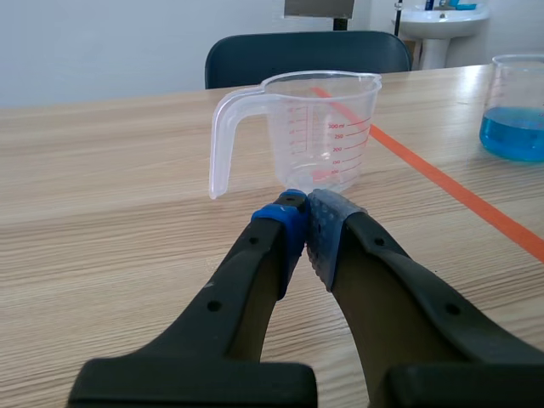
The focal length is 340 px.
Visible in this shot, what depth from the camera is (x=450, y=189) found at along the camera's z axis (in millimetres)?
292

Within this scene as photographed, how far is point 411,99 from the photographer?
52.5 centimetres

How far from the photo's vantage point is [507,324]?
0.175 meters

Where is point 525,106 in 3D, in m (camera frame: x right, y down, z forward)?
(0.225, -0.093, 0.296)

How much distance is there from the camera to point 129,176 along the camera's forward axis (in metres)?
0.334

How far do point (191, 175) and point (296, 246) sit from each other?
0.753ft

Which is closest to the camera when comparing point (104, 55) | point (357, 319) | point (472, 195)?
point (357, 319)

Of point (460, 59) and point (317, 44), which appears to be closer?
point (317, 44)

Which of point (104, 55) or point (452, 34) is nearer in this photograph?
point (104, 55)

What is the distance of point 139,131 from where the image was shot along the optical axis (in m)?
0.442

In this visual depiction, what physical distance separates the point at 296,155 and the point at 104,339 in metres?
0.178

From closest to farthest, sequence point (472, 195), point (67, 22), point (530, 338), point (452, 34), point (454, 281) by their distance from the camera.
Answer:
point (530, 338) < point (454, 281) < point (472, 195) < point (67, 22) < point (452, 34)

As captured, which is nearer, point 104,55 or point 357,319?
point 357,319

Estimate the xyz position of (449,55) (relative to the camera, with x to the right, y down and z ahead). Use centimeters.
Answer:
(115.7, -102.8, 219.8)

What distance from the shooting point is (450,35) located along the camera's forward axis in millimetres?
1987

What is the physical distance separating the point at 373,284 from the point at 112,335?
14.9 cm

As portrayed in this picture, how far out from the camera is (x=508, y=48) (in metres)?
2.177

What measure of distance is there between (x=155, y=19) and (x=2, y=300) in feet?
3.953

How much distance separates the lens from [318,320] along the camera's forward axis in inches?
7.13

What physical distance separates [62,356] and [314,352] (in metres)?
0.127

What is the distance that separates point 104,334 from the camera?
0.178 metres

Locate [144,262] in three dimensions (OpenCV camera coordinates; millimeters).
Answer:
(-89, 35, 226)

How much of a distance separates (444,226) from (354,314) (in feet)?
0.564
